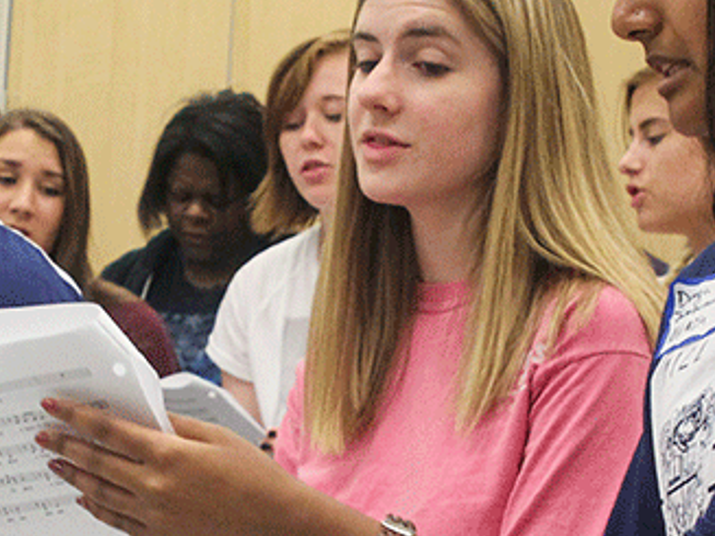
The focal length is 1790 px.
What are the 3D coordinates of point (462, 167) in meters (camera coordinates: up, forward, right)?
(0.08, 1.51, 0.09)

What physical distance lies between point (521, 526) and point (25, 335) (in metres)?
0.50

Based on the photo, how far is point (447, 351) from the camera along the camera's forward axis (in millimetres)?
1480

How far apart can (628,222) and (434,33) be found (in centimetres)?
24

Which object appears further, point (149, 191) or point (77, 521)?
point (149, 191)

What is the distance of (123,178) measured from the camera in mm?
4498

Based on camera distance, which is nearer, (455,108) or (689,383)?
(689,383)

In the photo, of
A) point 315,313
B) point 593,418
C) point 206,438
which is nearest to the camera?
point 206,438

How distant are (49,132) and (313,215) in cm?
49

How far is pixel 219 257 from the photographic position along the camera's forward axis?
134 inches

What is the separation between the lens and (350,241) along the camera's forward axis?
1566 mm

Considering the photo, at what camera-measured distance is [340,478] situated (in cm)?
146

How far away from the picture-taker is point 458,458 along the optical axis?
1.39 meters

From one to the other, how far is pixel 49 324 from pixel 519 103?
64cm

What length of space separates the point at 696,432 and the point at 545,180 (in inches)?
18.7

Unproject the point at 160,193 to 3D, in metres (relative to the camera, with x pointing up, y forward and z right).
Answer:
(0.14, 3.47, -0.38)

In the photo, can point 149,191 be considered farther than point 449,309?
Yes

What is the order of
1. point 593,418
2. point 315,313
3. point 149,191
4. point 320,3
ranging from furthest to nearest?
point 320,3 > point 149,191 > point 315,313 > point 593,418

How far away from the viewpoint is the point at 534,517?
1315 millimetres

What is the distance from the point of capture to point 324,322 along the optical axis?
5.07 feet

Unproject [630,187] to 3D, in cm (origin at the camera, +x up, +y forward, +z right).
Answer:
(12, 265, 39)

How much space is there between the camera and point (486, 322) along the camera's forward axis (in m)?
1.43

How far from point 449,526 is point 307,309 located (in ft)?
4.53
